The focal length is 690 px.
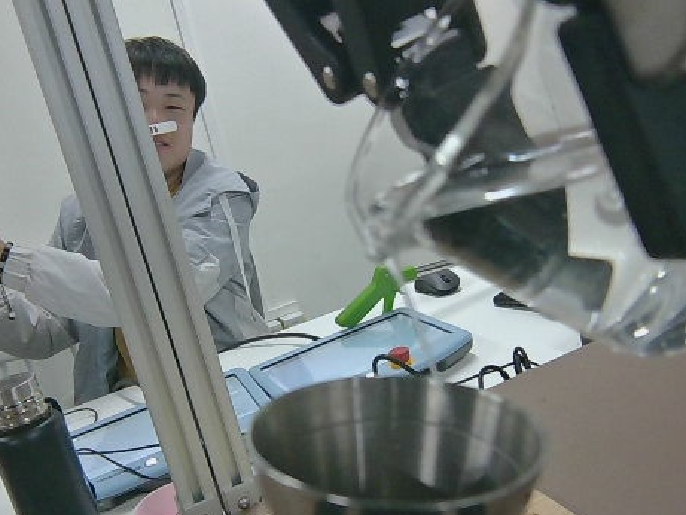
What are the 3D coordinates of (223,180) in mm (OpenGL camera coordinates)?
(-246, 158, -1435)

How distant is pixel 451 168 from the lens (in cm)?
12.5

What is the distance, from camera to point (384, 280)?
1137 millimetres

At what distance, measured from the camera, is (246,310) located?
54.21 inches

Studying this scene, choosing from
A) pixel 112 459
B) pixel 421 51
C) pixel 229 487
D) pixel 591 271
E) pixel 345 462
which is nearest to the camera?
pixel 591 271

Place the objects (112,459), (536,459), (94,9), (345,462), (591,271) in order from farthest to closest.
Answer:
(112,459), (94,9), (345,462), (536,459), (591,271)

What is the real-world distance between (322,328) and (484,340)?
0.319m

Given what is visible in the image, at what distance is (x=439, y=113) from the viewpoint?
0.132m

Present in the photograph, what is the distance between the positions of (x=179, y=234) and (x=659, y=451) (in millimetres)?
394

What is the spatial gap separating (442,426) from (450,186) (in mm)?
88

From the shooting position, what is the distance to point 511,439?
0.580ft

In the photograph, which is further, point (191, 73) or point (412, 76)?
point (191, 73)

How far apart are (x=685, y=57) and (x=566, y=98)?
0.021 m

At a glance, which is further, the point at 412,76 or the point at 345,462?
the point at 345,462

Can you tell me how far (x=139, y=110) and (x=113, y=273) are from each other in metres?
0.118

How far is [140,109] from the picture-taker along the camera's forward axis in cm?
49.5

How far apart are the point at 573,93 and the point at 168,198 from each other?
0.438 m

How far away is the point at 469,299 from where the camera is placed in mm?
1255

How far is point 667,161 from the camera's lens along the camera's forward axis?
93mm

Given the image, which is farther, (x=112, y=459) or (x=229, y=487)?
(x=112, y=459)

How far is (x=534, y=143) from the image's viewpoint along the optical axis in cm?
11.4

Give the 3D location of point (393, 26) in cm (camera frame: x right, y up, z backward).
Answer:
(1.1, 5.3, -16.1)

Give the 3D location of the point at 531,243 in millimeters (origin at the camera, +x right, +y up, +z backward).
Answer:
(33, 2, -124)
